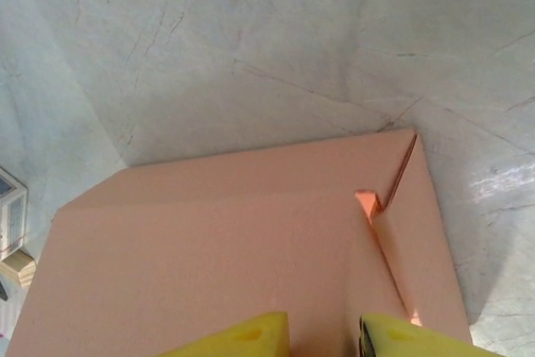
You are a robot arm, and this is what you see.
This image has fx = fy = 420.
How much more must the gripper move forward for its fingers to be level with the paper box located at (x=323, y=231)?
0.020m forward.
